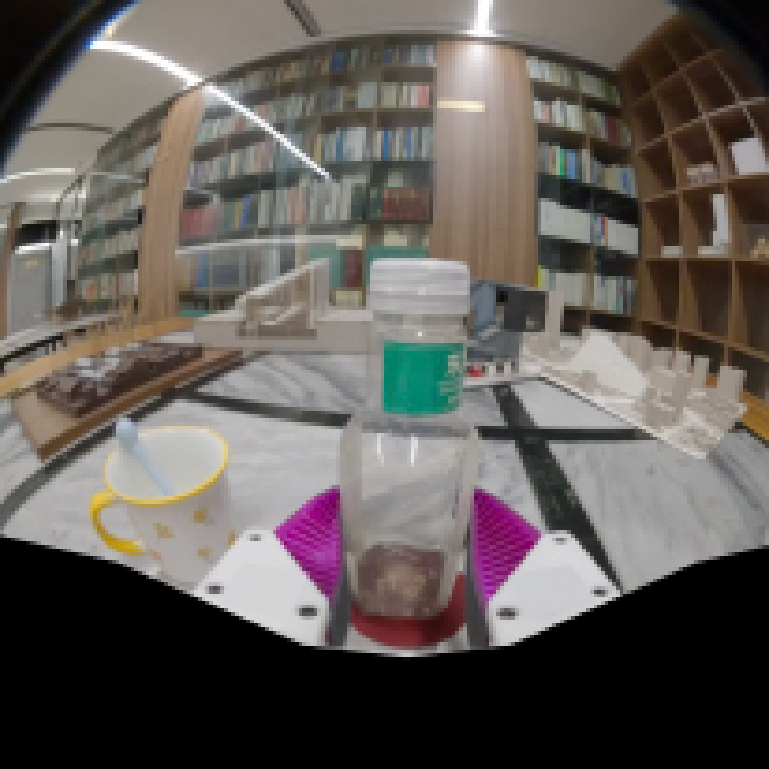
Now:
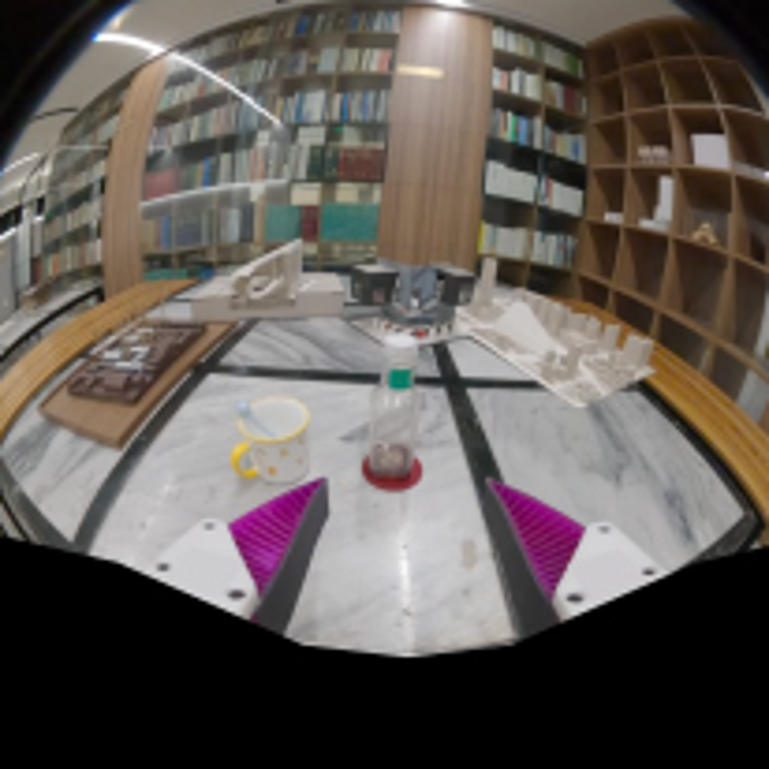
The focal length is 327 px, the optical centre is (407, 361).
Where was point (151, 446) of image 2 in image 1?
[69, 467]
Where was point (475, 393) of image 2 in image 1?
[562, 450]
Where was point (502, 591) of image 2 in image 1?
out of view
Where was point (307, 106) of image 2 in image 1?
[349, 143]
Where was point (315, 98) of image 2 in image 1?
[356, 136]
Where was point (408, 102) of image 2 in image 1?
[452, 138]
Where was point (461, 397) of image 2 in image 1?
[540, 456]
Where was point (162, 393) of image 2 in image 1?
[112, 411]
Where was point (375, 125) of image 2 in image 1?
[419, 163]
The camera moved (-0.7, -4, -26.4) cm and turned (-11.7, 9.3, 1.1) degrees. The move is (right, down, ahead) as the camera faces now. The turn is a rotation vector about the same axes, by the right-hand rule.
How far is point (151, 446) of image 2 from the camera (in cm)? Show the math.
Same point in image 1: (69, 467)
Lens distortion: too large to triangulate
Estimated depth ~ 41.5 cm
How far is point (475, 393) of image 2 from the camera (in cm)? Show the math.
Same point in image 1: (562, 450)
Lens distortion: too large to triangulate
Estimated depth ~ 70.0 cm
